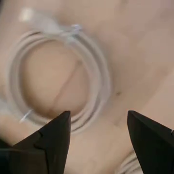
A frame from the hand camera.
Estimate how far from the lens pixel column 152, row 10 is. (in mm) 160mm
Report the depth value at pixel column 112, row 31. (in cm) 17.1cm
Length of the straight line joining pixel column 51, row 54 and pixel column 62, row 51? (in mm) 14mm
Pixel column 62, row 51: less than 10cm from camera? no
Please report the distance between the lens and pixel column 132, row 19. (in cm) 16.5cm
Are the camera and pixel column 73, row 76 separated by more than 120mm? yes
